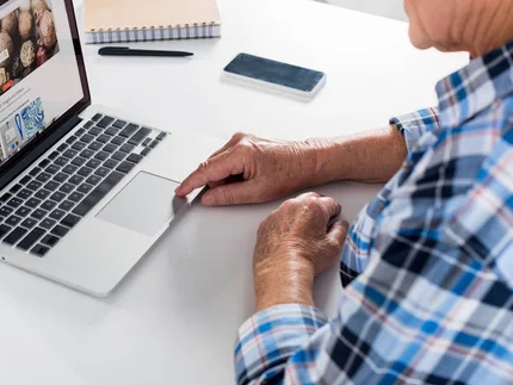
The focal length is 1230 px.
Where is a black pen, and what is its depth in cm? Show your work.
Position in the image: (140, 53)
Edge pixels: (98, 50), (191, 55)
Size in the image = sqrt((191 - 98)^2 + (55 - 50)^2) = 93 px
Physical size ≈ 13.1 cm
Distance = focal length * physical size / size in the image = 1230 * 13.1 / 93 = 173.3 cm
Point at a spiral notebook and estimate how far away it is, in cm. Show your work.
Position in the image: (152, 14)
Edge pixels: (86, 18), (218, 12)
Size in the image = sqrt((218 - 86)^2 + (18 - 12)^2) = 132 px
Physical size ≈ 19.3 cm
Distance = focal length * physical size / size in the image = 1230 * 19.3 / 132 = 179.8 cm
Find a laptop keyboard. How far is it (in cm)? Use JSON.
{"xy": [66, 185], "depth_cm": 144.6}
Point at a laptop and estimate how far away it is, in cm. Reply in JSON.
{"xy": [37, 142], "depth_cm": 149.1}
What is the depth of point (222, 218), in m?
1.423
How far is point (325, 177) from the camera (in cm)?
146.2
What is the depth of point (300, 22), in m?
1.805
